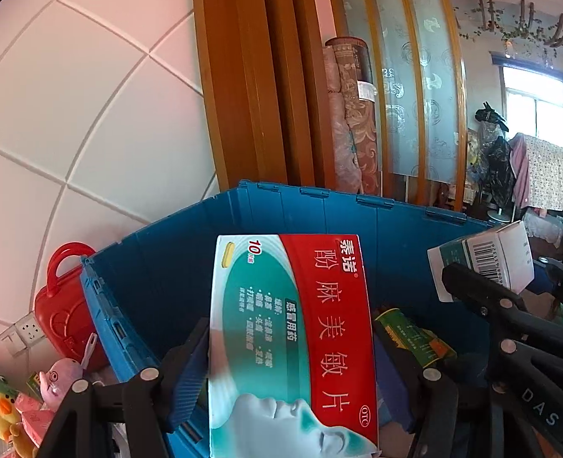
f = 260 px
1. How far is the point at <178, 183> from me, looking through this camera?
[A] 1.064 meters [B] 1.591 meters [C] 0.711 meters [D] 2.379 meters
[C]
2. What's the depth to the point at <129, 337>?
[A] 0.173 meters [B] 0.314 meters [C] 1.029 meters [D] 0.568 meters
[A]
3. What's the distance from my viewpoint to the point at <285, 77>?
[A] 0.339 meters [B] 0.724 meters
[B]
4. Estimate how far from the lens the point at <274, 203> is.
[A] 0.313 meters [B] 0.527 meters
[B]
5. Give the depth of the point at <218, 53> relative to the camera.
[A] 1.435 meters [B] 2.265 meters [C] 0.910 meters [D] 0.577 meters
[D]
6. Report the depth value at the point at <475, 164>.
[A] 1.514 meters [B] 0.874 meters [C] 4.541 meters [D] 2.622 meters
[D]
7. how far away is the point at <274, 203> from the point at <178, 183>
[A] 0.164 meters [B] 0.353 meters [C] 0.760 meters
[B]
